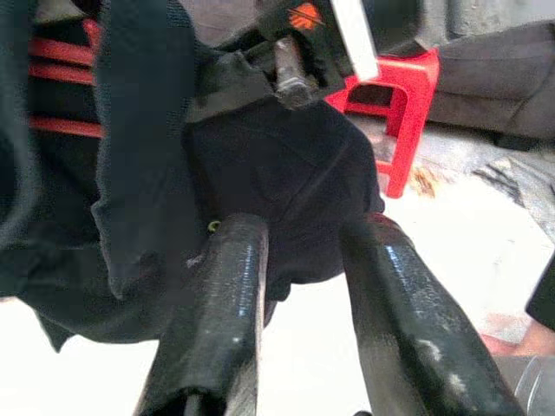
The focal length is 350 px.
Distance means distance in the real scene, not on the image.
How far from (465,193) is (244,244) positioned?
1207mm

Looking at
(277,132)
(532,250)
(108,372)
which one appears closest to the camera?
(277,132)

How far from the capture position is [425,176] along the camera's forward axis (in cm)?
115.7

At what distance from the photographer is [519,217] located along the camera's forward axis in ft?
3.515

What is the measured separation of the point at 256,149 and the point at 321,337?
714 mm

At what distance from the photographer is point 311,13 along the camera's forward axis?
13.3cm

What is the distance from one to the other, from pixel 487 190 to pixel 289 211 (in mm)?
1135

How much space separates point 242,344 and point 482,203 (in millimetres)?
1229

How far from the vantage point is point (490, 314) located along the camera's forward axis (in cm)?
89.0

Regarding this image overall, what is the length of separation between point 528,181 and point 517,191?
14.0 cm

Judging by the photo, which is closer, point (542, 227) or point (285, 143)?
point (285, 143)

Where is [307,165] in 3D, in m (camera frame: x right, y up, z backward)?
(0.018, 0.026, -0.215)

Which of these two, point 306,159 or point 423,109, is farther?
point 423,109

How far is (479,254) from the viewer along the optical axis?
98.9 cm

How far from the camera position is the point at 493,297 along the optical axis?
91.5 cm

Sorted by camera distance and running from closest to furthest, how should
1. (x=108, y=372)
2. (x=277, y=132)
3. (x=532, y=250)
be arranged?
(x=277, y=132), (x=108, y=372), (x=532, y=250)

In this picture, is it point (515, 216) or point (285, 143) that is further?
point (515, 216)

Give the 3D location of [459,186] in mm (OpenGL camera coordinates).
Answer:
(587, 67, -1134)

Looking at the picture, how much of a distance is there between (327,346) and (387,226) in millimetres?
794

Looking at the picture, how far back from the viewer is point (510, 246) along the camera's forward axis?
100.8 cm

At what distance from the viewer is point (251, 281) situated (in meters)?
0.064

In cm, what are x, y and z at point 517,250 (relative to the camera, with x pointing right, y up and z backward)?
(68.8, -12.5, -100.3)

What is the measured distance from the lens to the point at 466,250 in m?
0.995
